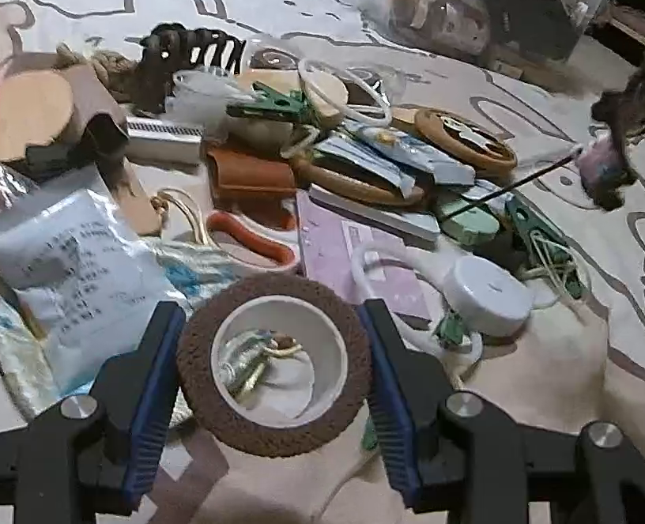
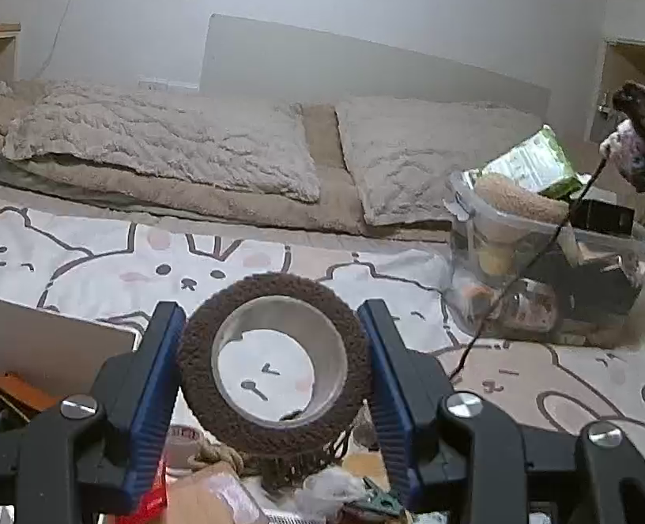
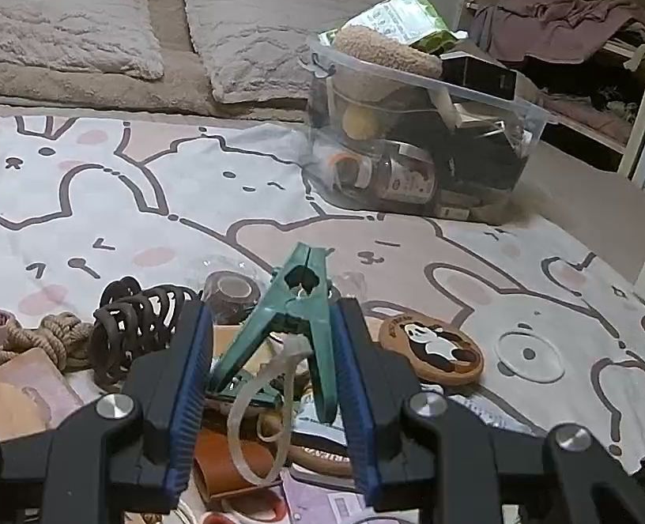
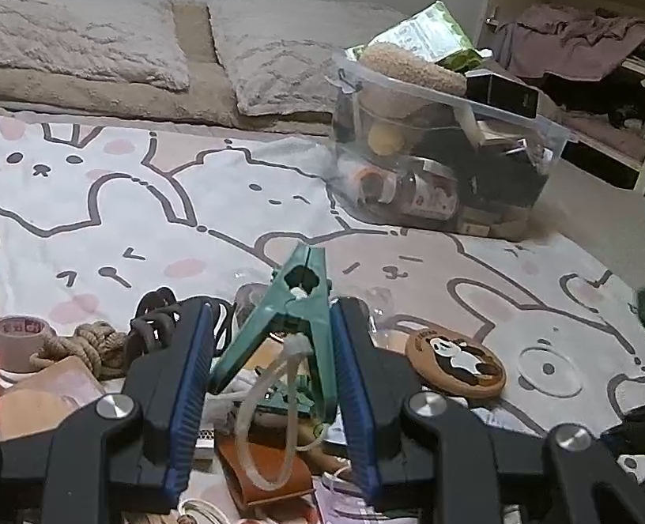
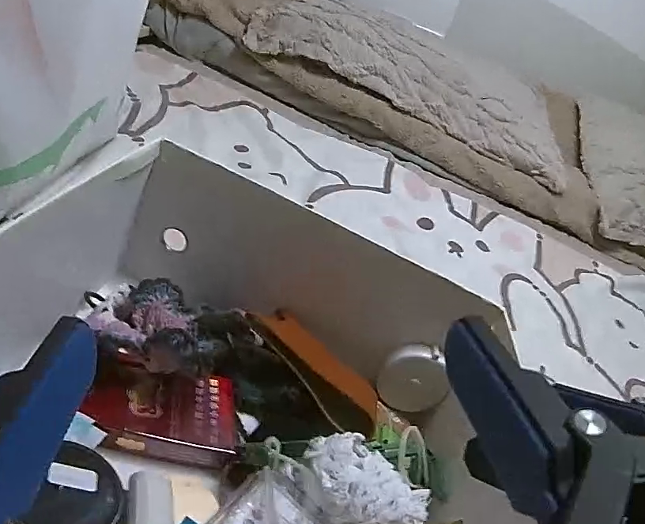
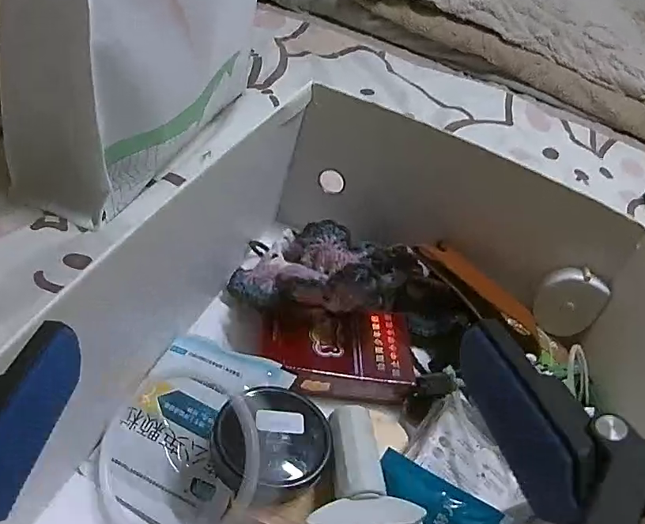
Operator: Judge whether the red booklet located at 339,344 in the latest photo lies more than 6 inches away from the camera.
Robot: yes
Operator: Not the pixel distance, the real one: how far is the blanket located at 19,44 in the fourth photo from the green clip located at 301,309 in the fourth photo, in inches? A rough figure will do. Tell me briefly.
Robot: About 34 inches, straight-line.
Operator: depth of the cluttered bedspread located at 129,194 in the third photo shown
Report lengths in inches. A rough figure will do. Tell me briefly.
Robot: 21 inches, roughly.
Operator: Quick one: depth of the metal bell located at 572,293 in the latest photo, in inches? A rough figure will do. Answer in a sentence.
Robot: It's 12 inches away.
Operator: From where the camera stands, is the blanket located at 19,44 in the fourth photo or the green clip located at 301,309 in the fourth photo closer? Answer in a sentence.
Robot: The green clip is closer.
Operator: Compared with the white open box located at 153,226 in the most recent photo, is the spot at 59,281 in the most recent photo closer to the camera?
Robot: no
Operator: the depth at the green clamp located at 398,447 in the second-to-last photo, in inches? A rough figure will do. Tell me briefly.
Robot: Close to 10 inches.
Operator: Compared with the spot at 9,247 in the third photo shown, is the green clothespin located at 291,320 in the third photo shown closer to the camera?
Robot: yes
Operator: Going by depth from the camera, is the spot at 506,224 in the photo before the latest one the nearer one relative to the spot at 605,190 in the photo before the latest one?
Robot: yes
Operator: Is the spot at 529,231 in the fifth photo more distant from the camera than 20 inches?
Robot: yes
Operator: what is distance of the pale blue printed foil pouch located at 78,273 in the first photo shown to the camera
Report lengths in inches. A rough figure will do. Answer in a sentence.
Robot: It's about 7 inches away.
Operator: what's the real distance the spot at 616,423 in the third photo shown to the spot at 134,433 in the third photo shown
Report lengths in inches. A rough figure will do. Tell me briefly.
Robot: Somewhere around 18 inches.
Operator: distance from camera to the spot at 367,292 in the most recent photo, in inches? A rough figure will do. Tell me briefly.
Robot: 10 inches or so.
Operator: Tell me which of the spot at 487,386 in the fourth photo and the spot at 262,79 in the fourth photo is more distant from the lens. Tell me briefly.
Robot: The spot at 262,79 in the fourth photo, by depth.
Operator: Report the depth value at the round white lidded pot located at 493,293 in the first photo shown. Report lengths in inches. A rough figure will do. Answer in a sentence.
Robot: The depth is 10 inches.
